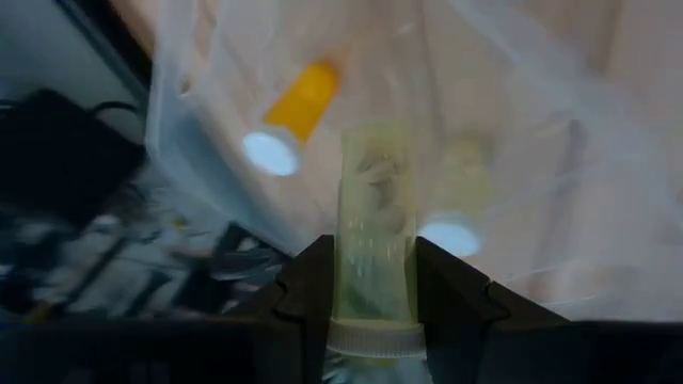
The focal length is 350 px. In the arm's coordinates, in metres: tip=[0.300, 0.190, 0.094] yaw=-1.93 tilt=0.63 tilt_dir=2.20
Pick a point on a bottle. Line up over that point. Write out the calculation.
Bottle: pixel (374, 251)
Spot straight below the gripper: (375, 255)
Gap right in the image ≈ 0.001 m
Gap up in the image ≈ 0.013 m
Image right, in the arm's axes = (cos(yaw), sin(yaw)) = (cos(-1.93), sin(-1.93)) = (-0.352, -0.936)
Image up, in the arm's axes = (-sin(yaw), cos(yaw)) = (0.936, -0.352)
Move = gap right × image right + gap up × image up = 0.001 × (-0.352, -0.936) + 0.013 × (0.936, -0.352) = (0.012, -0.006) m
New position = tip + move = (0.300, 0.190) + (0.012, -0.006) = (0.312, 0.184) m
Length of the move = √(0.012² + (-0.006)²) = 0.013 m
Lined up already (within 0.02 m)? 0.013 < 0.02, so yes
